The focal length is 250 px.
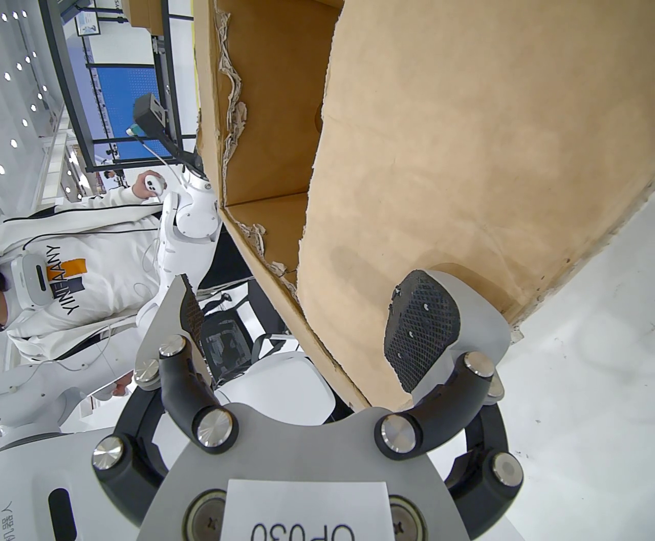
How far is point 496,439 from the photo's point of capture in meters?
0.073

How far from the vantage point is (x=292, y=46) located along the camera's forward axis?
24.1 cm

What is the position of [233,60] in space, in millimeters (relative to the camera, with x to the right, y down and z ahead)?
(-74, -190, 223)

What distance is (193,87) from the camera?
268.3 cm

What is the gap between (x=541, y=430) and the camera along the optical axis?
218 mm

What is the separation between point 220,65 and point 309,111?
11.3 cm

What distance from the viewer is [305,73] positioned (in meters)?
0.265

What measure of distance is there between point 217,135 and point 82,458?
48.3 centimetres

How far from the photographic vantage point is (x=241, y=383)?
517mm

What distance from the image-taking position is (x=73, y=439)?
34.4cm

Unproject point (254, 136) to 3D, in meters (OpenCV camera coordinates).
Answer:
(-0.069, -0.147, 0.286)

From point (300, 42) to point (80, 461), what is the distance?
0.607 m

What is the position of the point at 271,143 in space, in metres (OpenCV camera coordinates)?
(-0.052, -0.147, 0.302)

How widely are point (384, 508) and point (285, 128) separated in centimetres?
33.4

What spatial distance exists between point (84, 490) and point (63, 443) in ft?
0.282

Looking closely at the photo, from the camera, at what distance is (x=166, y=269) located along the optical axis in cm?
50.1

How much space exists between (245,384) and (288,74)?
542 mm

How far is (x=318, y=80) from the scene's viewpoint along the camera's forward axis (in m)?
0.279
